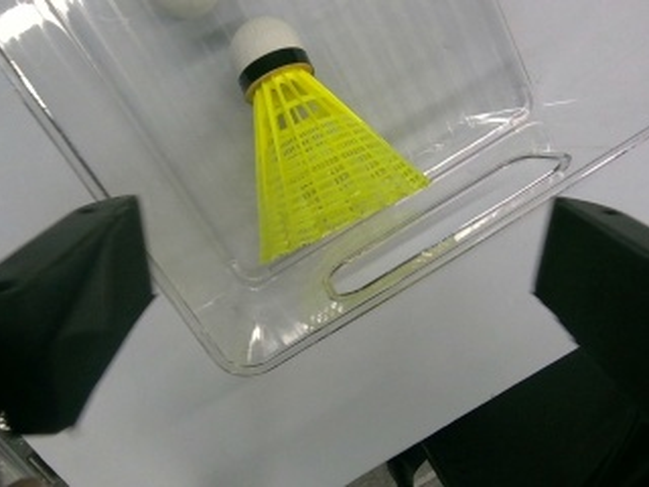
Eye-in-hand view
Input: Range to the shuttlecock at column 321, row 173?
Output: 0.140 m.
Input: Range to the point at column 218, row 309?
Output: 0.196 m.
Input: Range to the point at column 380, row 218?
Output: 0.198 m.
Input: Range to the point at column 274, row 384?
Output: 0.209 m.
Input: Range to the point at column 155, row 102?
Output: 0.173 m.
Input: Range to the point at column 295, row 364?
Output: 0.208 m.
